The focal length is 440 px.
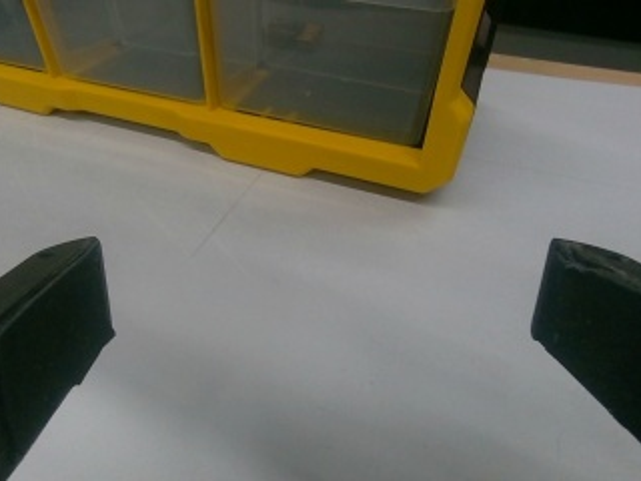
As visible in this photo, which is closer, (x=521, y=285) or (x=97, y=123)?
(x=521, y=285)

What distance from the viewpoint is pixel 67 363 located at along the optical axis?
73mm

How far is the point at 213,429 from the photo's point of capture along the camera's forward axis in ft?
0.451

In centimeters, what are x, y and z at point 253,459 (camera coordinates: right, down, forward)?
(-2.1, 6.7, 13.1)

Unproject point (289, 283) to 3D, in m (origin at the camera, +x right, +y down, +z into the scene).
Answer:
(-0.014, 0.018, 0.185)

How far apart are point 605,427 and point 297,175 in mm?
170

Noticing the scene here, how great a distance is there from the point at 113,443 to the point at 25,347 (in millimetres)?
87

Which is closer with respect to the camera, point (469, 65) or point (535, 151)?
point (469, 65)

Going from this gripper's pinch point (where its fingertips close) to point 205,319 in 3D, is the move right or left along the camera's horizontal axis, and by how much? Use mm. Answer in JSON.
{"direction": "left", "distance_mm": 45}

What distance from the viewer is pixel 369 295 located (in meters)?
0.183

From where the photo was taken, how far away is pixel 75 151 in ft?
0.834

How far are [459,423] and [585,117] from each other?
253mm

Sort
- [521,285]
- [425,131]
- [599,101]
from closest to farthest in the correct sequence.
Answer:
[521,285] < [425,131] < [599,101]

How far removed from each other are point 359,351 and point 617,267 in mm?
98

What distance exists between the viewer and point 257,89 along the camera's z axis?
0.229 metres

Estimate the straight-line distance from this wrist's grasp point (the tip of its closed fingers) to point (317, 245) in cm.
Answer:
9.1

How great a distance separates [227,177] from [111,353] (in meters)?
0.118

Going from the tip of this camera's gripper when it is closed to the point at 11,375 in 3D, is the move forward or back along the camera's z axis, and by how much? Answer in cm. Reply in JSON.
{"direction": "back", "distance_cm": 5.4}

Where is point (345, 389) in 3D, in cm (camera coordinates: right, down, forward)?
(0.8, 5.1, 15.1)

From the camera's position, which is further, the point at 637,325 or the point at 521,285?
the point at 521,285

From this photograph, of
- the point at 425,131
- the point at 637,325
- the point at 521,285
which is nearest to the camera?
the point at 637,325

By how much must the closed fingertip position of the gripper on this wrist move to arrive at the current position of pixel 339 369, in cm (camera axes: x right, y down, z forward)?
(0.7, 4.0, 4.4)

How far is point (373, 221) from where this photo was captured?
0.716 ft

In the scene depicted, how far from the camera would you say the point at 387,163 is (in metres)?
0.215

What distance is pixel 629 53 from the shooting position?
129.3cm

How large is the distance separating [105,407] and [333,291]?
0.095 metres

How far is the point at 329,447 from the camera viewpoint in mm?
136
